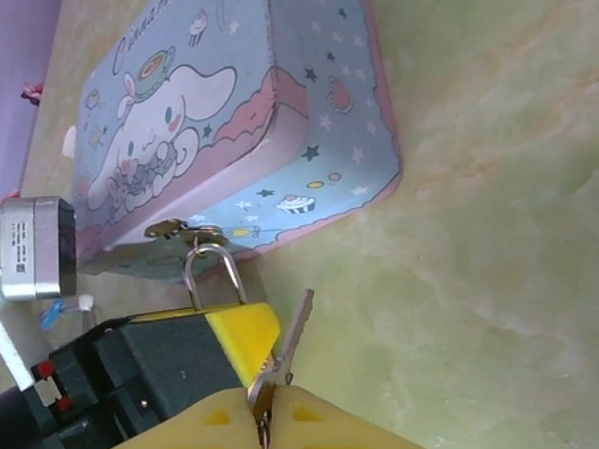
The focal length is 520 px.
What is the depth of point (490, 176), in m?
0.185
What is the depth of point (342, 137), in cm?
18.9
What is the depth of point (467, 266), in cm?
18.5
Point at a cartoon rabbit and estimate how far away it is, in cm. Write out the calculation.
Pixel: (154, 147)
Edge pixels: (140, 205), (184, 65)
Apparent size = √((184 − 140)² + (205 − 65)²) = 147 px
True size ≈ 6.4 cm
Depth = focal length × true size / apparent size = 520 × 6.4 / 147 = 22.6 cm
